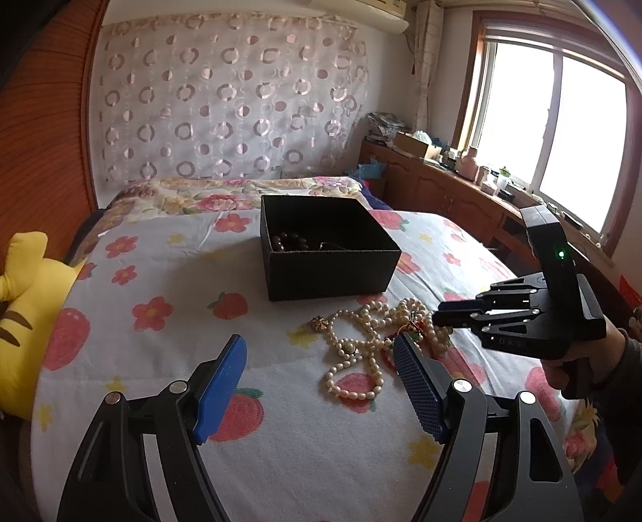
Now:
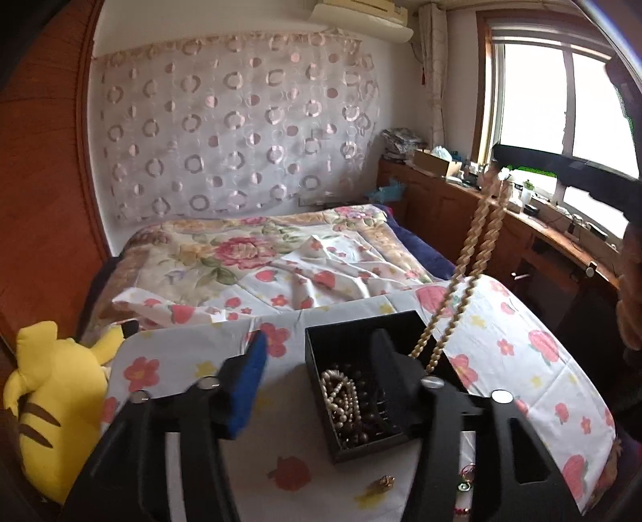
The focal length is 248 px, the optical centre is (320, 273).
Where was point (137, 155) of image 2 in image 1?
[130, 120]
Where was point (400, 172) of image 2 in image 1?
[381, 153]
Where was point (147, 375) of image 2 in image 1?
[126, 246]
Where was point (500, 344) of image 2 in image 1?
[446, 256]
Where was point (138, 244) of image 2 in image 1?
[125, 197]
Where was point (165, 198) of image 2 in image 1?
[153, 163]
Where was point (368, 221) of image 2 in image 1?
[343, 189]
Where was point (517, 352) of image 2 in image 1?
[463, 265]
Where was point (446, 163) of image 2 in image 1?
[425, 145]
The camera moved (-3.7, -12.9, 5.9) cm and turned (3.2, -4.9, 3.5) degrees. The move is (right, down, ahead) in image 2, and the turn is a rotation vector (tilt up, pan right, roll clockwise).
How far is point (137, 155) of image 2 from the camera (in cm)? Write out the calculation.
Same point in image 1: (130, 120)
Lens distortion: too large to triangulate
Depth ≈ 131.1 cm
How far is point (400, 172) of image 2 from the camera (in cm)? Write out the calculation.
Same point in image 1: (381, 153)
Lens distortion: too large to triangulate
Depth ≈ 185.7 cm
